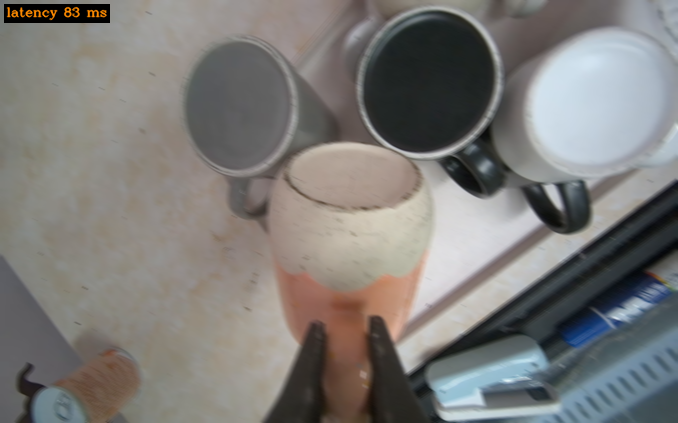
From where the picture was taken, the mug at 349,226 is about 9.2 centimetres away.
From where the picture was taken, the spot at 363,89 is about 14.3 centimetres away.
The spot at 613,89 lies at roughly 11.6 centimetres from the camera.
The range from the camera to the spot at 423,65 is 13.7 centimetres.
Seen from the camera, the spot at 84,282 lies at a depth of 32.2 centimetres.
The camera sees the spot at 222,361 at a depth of 29.6 centimetres.
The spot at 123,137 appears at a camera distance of 29.0 centimetres.
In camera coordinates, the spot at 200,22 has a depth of 26.0 centimetres.
